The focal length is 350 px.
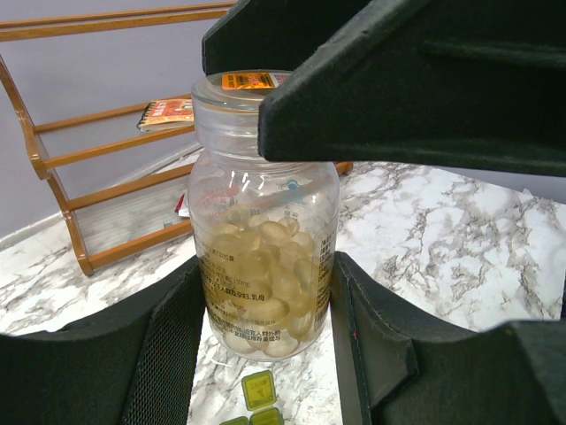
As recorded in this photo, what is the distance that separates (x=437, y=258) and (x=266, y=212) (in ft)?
1.548

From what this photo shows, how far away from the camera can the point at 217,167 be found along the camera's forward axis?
0.314 feet

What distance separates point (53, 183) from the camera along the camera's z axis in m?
0.494

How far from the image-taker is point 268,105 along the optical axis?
65 millimetres

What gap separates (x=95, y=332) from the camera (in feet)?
0.220

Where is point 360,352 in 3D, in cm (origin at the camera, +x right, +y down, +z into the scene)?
(2.0, 3.6, 9.2)

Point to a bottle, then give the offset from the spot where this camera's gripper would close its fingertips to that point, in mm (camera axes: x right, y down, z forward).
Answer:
[239,168], offset (-5, -31, -57)

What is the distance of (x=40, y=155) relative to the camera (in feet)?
1.370

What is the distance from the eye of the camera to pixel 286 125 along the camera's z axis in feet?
0.213

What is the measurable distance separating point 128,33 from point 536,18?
686 mm

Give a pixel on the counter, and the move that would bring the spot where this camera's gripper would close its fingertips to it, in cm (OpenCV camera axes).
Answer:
(460, 266), offset (25.6, 5.1, 34.3)

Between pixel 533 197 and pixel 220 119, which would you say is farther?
pixel 533 197

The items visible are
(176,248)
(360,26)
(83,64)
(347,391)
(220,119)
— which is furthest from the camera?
(83,64)

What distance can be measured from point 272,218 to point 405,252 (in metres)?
0.458

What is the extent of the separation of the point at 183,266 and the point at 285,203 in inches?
2.01

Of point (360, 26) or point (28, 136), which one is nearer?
point (360, 26)

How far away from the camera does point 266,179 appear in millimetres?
93

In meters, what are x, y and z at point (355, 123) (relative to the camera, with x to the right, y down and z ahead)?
(0.013, -0.018, 0.067)

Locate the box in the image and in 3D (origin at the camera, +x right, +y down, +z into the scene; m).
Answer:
[258, 390], at (-0.025, 0.156, 0.312)

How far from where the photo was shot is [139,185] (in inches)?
25.09
